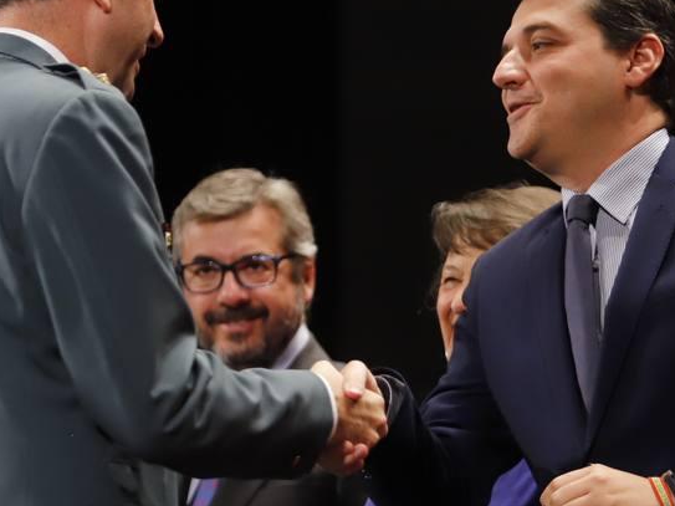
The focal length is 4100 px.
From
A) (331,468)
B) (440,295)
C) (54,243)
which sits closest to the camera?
(54,243)

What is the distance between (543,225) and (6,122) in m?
1.11

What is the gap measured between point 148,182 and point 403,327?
5337mm

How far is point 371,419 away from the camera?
17.2 feet

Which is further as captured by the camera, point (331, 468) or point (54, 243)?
point (331, 468)

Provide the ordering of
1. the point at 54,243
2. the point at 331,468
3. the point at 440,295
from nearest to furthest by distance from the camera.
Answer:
the point at 54,243
the point at 331,468
the point at 440,295

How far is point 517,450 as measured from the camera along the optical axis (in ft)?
19.2

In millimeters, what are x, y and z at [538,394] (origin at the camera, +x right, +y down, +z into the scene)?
(255, 180, 5202)

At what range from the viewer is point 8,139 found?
180 inches

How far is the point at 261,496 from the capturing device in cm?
742

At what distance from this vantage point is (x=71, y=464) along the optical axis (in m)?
4.48

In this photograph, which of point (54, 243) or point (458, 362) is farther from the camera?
point (458, 362)

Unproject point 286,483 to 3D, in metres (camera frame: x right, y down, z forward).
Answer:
(-0.09, 0.42, 7.48)

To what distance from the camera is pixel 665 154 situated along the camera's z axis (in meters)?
5.30

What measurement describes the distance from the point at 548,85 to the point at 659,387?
2.08 feet

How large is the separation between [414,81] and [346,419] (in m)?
5.01

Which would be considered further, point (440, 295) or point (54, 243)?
point (440, 295)

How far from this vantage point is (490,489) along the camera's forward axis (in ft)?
19.2

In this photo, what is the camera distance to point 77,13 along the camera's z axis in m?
5.08

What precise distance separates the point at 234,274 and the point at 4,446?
11.2 feet

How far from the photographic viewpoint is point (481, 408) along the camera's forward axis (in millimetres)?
5700

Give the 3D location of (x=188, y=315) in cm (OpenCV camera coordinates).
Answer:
(-17, 7, 465)

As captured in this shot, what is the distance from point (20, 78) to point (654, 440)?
0.88 meters
